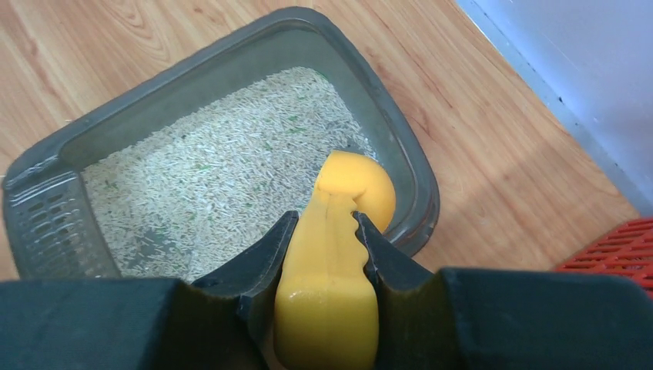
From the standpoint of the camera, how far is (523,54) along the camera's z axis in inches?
16.40

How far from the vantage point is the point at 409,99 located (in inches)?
15.25

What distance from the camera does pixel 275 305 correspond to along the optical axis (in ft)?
0.258

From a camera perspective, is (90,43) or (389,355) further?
(90,43)

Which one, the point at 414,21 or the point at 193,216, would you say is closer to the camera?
the point at 193,216

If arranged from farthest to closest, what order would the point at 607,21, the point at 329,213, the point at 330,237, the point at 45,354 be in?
the point at 607,21, the point at 329,213, the point at 330,237, the point at 45,354

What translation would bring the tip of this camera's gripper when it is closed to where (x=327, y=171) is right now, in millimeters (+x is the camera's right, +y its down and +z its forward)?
(8, -24, 31)

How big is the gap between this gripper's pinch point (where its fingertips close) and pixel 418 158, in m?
0.137

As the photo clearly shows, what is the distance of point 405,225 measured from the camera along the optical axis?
24.8 cm

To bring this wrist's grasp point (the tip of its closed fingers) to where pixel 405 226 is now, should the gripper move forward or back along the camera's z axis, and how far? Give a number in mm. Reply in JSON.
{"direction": "forward", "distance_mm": 99}

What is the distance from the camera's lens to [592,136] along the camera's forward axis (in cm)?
39.8

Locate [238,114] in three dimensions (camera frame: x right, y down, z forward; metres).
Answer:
(-0.094, -0.076, 0.365)

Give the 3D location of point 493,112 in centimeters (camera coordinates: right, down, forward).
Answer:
(20.1, -8.3, 38.9)

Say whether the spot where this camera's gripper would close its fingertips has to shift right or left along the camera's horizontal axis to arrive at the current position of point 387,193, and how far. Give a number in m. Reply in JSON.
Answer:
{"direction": "right", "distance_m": 0.042}

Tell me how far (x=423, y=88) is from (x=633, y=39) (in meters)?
0.195

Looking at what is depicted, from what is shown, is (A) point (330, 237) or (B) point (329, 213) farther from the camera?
(B) point (329, 213)

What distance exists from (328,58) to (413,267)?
28.5 centimetres

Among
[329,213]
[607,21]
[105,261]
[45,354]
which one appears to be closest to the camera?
[45,354]

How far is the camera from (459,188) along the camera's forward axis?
372mm

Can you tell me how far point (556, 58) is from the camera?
1.270 ft

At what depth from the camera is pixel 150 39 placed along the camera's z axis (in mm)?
385

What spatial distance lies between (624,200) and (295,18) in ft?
1.366

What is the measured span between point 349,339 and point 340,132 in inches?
12.29

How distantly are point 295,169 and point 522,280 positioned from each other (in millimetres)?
331

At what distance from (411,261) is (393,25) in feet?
1.257

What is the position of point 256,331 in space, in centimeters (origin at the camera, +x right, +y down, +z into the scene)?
(-1.3, 3.0, 6.5)

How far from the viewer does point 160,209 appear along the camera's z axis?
0.348m
